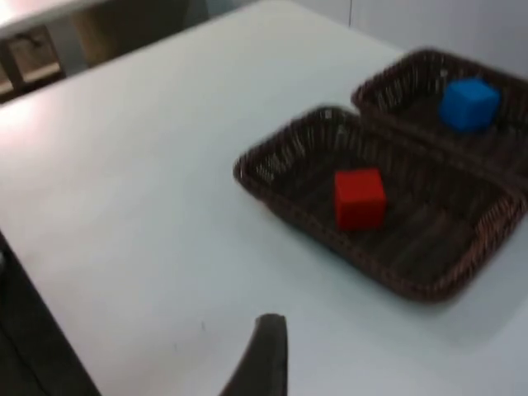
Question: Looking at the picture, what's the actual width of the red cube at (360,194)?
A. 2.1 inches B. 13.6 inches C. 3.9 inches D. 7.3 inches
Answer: A. 2.1 inches

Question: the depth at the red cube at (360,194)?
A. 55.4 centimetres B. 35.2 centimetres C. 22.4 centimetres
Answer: A. 55.4 centimetres

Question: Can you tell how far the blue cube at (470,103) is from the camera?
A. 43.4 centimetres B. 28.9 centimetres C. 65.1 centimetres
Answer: C. 65.1 centimetres

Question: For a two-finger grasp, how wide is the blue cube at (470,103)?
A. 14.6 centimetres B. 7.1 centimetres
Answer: B. 7.1 centimetres

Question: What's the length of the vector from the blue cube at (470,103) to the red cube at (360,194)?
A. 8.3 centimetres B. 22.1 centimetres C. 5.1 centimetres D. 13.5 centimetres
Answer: B. 22.1 centimetres

